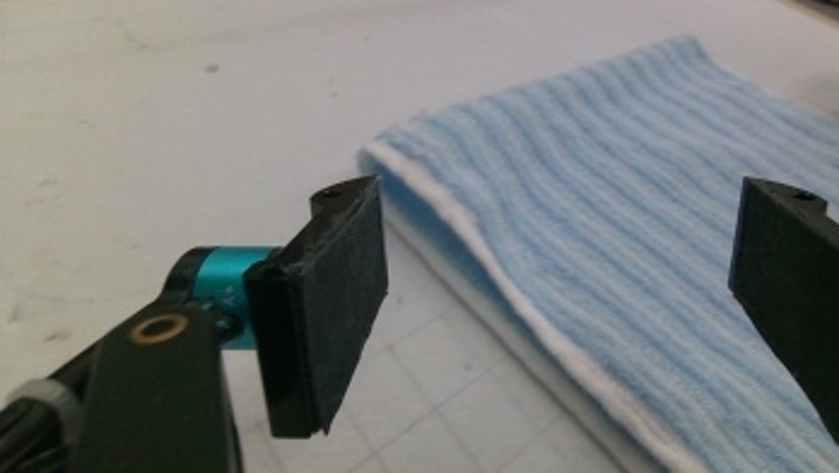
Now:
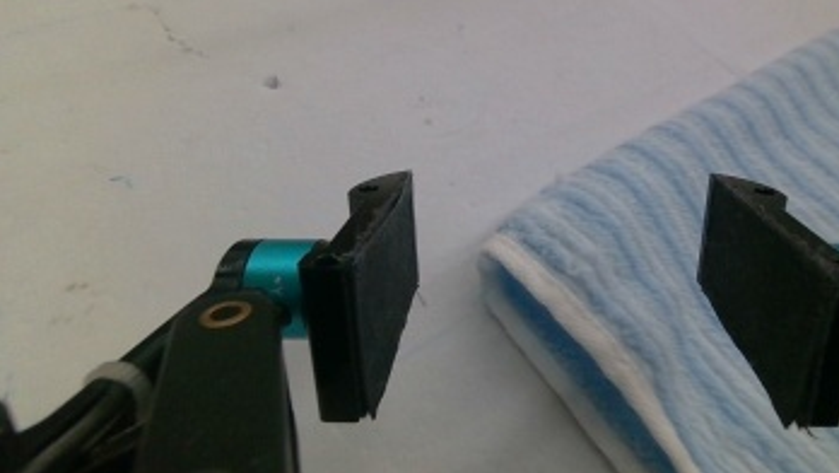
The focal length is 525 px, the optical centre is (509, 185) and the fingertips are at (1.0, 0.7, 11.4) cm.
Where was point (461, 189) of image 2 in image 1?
[357, 134]
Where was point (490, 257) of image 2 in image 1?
[369, 155]
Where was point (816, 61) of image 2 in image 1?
[645, 57]
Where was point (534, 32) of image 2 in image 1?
[426, 41]
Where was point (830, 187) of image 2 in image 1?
[645, 133]
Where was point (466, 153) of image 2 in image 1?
[363, 113]
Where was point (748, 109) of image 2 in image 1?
[582, 82]
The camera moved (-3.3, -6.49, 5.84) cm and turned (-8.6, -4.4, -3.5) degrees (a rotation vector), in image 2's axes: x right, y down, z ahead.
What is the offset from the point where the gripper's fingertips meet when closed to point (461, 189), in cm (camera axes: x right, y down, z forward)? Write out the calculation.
Same point in image 1: (357, 134)
Lens distortion: small
Without the rotation = (357, 134) rotated by (8.6, 4.4, 3.5) degrees = (402, 46)
Shift in y = 46 − 189 = -143 px
Pixels from centre = 46 − 185 = -139 px
Depth = (focal length × move down − pixels from centre × move ahead) / shift = (525 × (-6.49) − (-139) × 5.84) / (-143) = (-3407.25 − (-811.76)) / (-143) = -2595.49 / (-143) = 18.2 cm
Right of the camera = (x − centre x) × depth / focal length = (461 − 509) × 18.2 / 525 = -1.7 cm
Down from the camera = (y − centre y) × depth / focal length = (189 − 185) × 18.2 / 525 = 0.1 cm
Offset = (right, down, depth) − fingertips = (-1.7, 0.1, 18.2) − (1.0, 0.7, 11.4) = (-2.7, -0.6, 6.8) cm
Would the fingertips close on that exact spot? no
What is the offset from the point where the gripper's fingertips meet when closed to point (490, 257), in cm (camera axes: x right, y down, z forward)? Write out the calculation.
Same point in image 1: (369, 155)
Lens distortion: small
Without the rotation = (369, 155) rotated by (8.6, 4.4, 3.5) degrees = (413, 69)
Shift in y = 69 − 257 = -188 px
Pixels from centre = 69 − 185 = -116 px
Depth = (focal length × move down − pixels from centre × move ahead) / shift = (525 × (-6.49) − (-116) × 5.84) / (-188) = (-3407.25 − (-677.44)) / (-188) = -2729.81 / (-188) = 14.5 cm
Right of the camera = (x − centre x) × depth / focal length = (490 − 509) × 14.5 / 525 = -0.5 cm
Down from the camera = (y − centre y) × depth / focal length = (257 − 185) × 14.5 / 525 = 2.0 cm
Offset = (right, down, depth) − fingertips = (-0.5, 2.0, 14.5) − (1.0, 0.7, 11.4) = (-1.5, 1.3, 3.1) cm
Would the fingertips close on that exact spot? no
